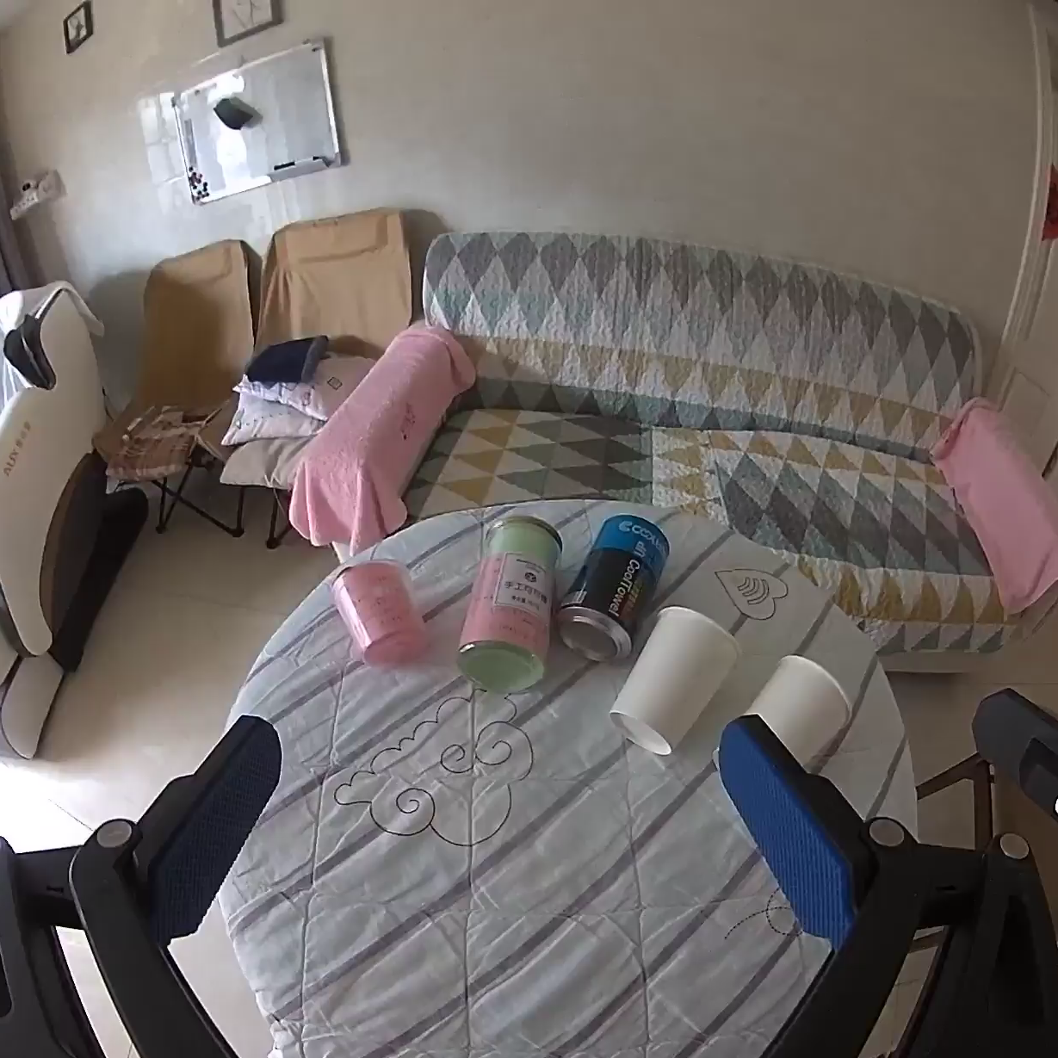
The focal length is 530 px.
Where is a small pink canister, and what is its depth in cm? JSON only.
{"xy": [371, 592], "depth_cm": 40.9}
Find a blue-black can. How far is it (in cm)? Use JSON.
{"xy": [605, 603], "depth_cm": 38.8}
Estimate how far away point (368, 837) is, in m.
0.330
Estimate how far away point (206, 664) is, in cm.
133.3
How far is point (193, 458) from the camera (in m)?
1.432
